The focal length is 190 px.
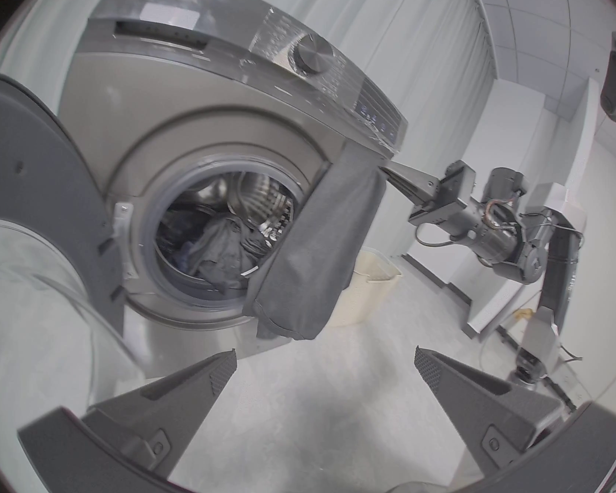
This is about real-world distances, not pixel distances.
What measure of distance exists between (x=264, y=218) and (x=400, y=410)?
0.968m

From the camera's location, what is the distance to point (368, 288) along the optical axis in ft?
2.700

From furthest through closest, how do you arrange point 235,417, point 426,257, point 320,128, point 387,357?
point 426,257
point 387,357
point 235,417
point 320,128

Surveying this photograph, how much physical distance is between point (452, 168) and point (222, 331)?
0.562 m

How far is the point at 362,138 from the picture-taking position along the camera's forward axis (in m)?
0.336

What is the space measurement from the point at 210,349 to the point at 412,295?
5.416ft

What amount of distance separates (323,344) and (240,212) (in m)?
0.645

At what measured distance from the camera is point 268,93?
0.215m

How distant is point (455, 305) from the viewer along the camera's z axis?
179.6 centimetres

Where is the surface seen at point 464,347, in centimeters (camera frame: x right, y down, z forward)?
(126.6, 81.5, 113.9)

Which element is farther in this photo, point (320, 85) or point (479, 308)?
point (479, 308)

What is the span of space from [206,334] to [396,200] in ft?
5.155

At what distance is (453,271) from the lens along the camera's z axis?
190.4cm

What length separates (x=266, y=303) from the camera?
9.03 inches

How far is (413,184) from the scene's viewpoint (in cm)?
17.8

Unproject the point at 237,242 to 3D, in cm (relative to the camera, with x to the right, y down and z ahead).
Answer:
(-19.5, -1.3, 52.0)

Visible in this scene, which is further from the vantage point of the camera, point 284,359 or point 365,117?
point 284,359

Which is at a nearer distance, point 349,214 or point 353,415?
point 349,214

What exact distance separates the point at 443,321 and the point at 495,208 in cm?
171.6

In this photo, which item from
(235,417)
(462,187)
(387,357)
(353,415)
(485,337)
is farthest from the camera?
(485,337)

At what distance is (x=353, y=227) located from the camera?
0.204 metres

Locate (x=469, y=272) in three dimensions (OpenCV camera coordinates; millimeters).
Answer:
(2010, 304, 1892)

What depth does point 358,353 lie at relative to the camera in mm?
807
